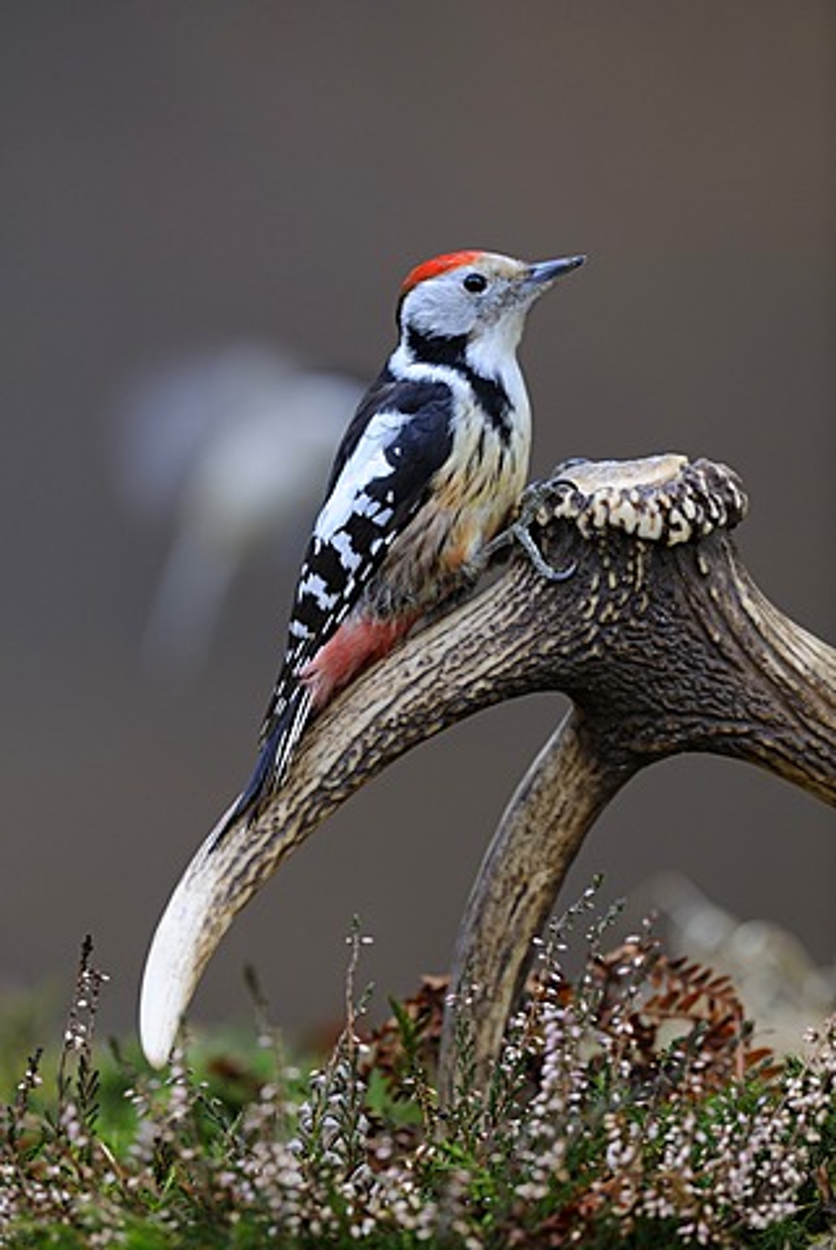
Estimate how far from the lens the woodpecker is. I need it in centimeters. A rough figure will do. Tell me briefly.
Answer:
Roughly 84 cm.
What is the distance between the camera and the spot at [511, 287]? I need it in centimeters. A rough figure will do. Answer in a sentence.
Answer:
It's 86 cm away.
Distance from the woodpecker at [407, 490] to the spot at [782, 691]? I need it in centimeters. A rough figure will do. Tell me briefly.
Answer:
Roughly 13 cm.
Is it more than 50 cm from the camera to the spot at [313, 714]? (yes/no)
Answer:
Yes
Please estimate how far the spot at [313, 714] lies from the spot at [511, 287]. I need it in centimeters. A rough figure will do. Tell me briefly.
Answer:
Looks like 14 cm.
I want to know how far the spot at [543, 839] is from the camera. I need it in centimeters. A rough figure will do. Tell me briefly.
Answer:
Approximately 87 cm.
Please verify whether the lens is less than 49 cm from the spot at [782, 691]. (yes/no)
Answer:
No
